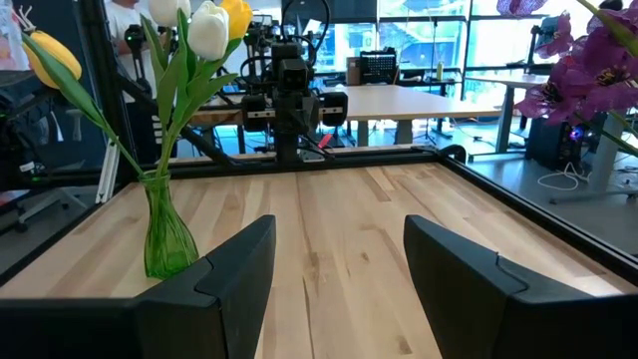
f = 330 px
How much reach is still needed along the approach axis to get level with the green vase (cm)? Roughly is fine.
23 centimeters
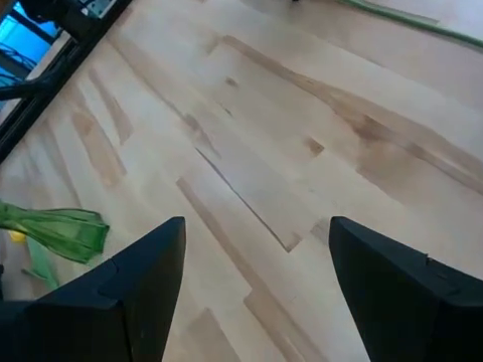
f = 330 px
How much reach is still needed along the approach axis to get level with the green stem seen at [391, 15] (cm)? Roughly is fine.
24 centimeters
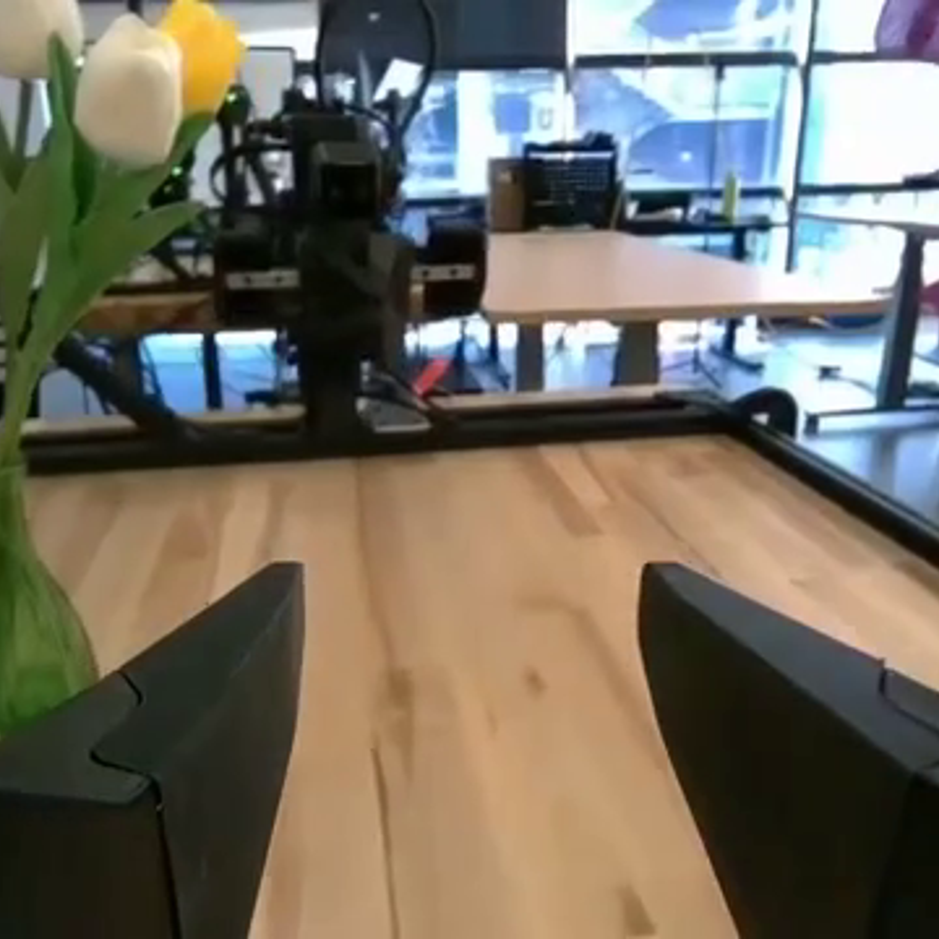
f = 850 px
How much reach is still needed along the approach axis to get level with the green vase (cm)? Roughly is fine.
24 centimeters
